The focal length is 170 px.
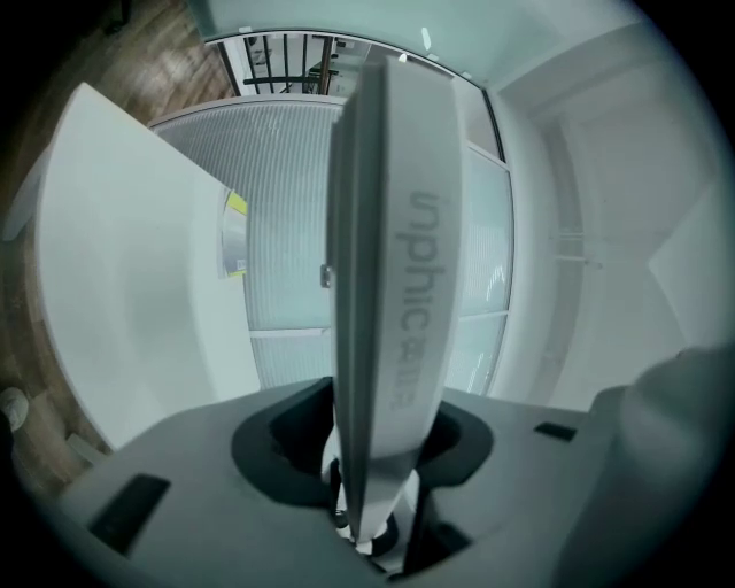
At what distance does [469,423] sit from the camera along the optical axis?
52mm

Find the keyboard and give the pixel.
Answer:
(395, 264)
